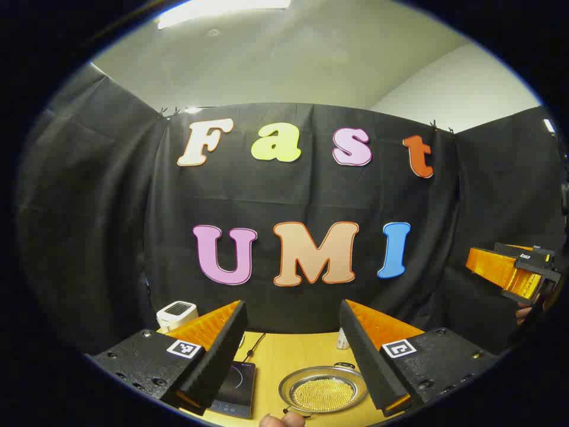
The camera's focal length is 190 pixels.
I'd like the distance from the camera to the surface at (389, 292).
Around 71.5 centimeters

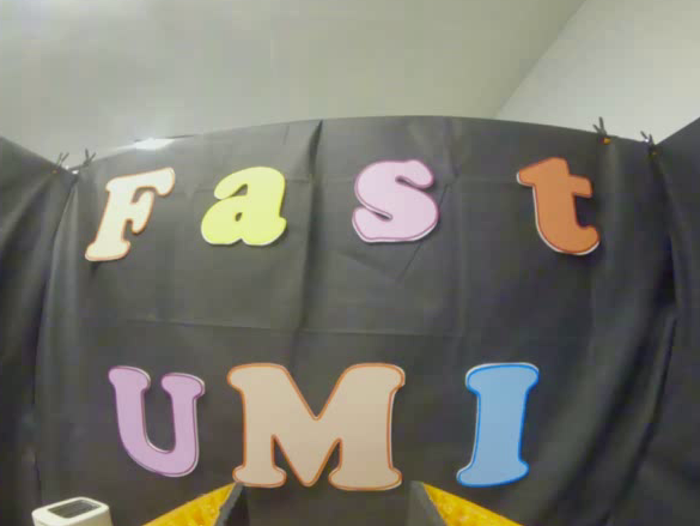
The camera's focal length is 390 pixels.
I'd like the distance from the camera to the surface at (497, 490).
Around 63.9 centimeters

